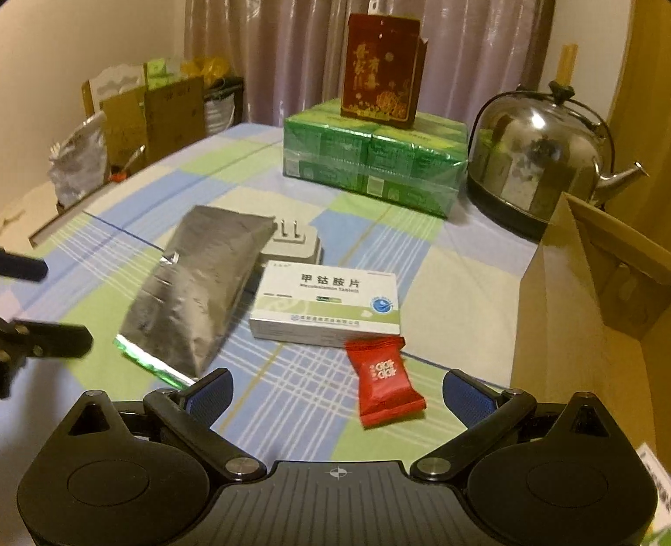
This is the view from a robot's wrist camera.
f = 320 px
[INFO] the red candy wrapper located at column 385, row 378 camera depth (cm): 22
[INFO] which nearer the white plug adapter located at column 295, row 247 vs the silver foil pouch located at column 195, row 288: silver foil pouch
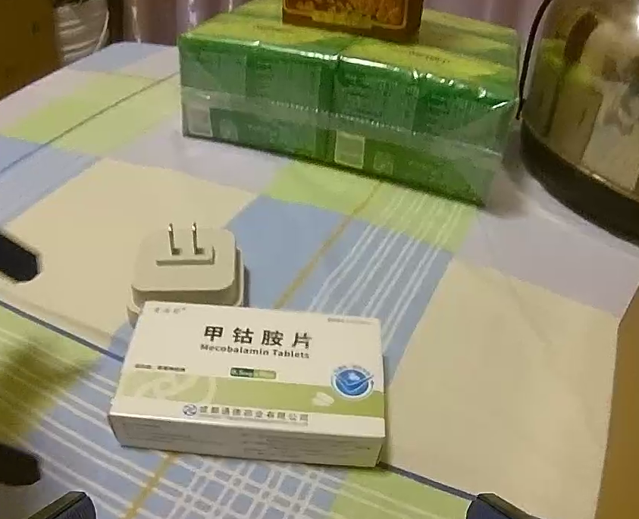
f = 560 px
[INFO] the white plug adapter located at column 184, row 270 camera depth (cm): 30
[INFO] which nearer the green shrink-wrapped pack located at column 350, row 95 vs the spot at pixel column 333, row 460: spot at pixel column 333, row 460
